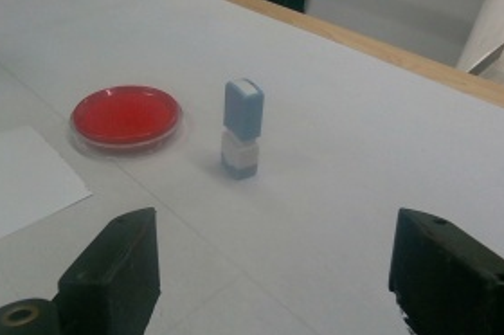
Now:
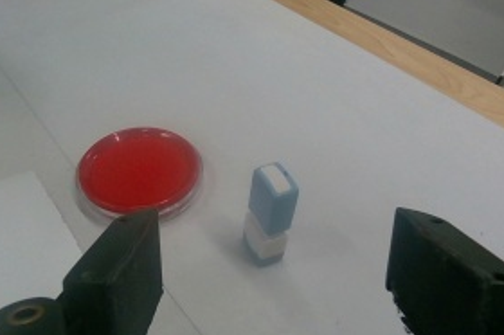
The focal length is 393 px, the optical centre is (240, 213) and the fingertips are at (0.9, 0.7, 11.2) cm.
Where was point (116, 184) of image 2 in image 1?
[107, 125]
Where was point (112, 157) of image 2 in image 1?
[103, 105]
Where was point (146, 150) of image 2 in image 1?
[133, 100]
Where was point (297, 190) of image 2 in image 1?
[263, 94]
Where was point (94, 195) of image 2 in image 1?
[88, 133]
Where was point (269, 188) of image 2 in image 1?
[240, 93]
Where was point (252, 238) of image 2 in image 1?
[229, 152]
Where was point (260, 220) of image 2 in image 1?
[233, 130]
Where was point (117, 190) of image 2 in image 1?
[108, 129]
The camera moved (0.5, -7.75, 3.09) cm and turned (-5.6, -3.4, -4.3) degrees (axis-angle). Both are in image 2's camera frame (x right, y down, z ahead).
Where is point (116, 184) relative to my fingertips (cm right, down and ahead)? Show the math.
Same point in image 1: (107, 125)
Lens distortion: small
With the camera's turn undone = (107, 125) rotated by (5.6, 3.4, 4.3) degrees = (138, 77)
Parallax in y = 77 - 184 = -107 px
Pixels from centre = 77 - 213 = -136 px
Depth = (focal length * move down - pixels from centre * move ahead) / parallax = (393 * (-7.75) - (-136) * 3.09) / (-107) = (-3045.75 - (-420.24)) / (-107) = -2625.51 / (-107) = 24.5 cm
Right of the camera = (x - centre x) * depth / focal length = (116 - 240) * 24.5 / 393 = -7.7 cm
Down from the camera = (y - centre y) * depth / focal length = (184 - 213) * 24.5 / 393 = -1.8 cm
Offset = (right, down, depth) - fingertips = (-7.7, -1.8, 24.5) - (0.9, 0.7, 11.2) = (-8.6, -2.5, 13.3) cm
Between the fingers? no
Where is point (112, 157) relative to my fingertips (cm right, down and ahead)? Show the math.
Same point in image 1: (103, 105)
Lens distortion: small
With the camera's turn undone = (103, 105) rotated by (5.6, 3.4, 4.3) degrees = (135, 55)
Parallax in y = 55 - 157 = -102 px
Pixels from centre = 55 - 213 = -158 px
Depth = (focal length * move down - pixels from centre * move ahead) / parallax = (393 * (-7.75) - (-158) * 3.09) / (-102) = (-3045.75 - (-488.22)) / (-102) = -2557.53 / (-102) = 25.1 cm
Right of the camera = (x - centre x) * depth / focal length = (112 - 240) * 25.1 / 393 = -8.2 cm
Down from the camera = (y - centre y) * depth / focal length = (157 - 213) * 25.1 / 393 = -3.6 cm
Offset = (right, down, depth) - fingertips = (-8.2, -3.6, 25.1) - (0.9, 0.7, 11.2) = (-9.1, -4.3, 13.9) cm
Between the fingers? no
